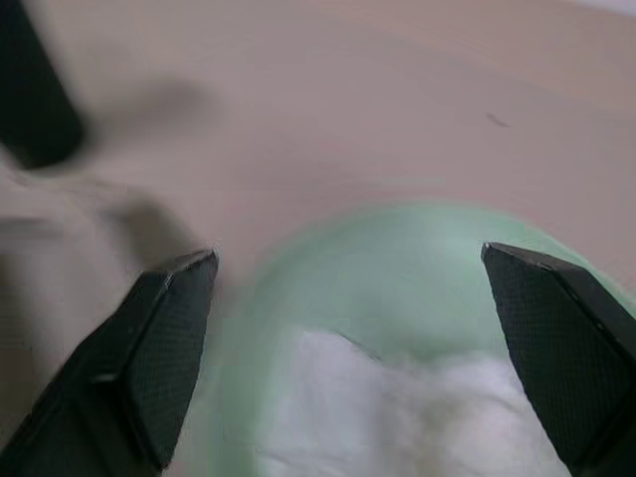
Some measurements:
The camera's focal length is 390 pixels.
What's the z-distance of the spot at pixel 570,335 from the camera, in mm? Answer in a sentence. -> The spot at pixel 570,335 is at a depth of 68 mm.
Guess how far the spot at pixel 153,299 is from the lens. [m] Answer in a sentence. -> The spot at pixel 153,299 appears at a camera distance of 0.068 m.
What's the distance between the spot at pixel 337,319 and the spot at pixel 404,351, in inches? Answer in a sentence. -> distance from the spot at pixel 337,319 to the spot at pixel 404,351 is roughly 1.4 in
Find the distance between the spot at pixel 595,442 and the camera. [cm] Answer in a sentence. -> The range from the camera to the spot at pixel 595,442 is 6.4 cm.
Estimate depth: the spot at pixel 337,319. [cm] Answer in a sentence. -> The spot at pixel 337,319 appears at a camera distance of 18.8 cm.
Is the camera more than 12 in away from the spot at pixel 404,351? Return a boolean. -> false
